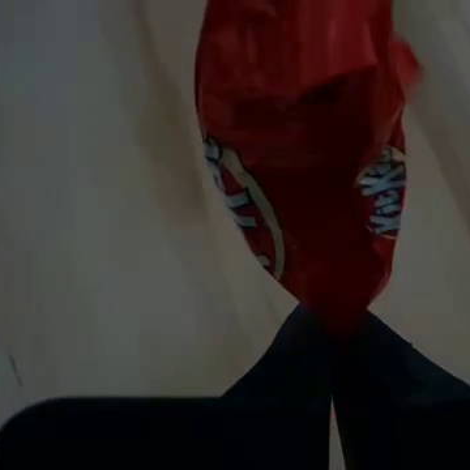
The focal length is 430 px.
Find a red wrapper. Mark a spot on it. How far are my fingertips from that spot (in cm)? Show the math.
Where the fingertips would meet: at (331, 311), depth ~ 10.9 cm
Red wrapper: at (307, 69), depth ~ 6.2 cm
Ahead = object depth - fingertip depth = 6.2 - 10.9 = -4.7 cm
Right of the fingertips ~ -0.8 cm
Down from the fingertips ~ -4.3 cm
Total distance = sqrt(ahead**2 + right**2 + down**2) = sqrt((-4.7)**2 + (-0.8)**2 + (-4.3)**2) = 6.4 cm
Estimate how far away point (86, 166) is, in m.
0.19
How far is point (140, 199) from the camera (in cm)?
18.5
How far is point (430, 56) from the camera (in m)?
0.22
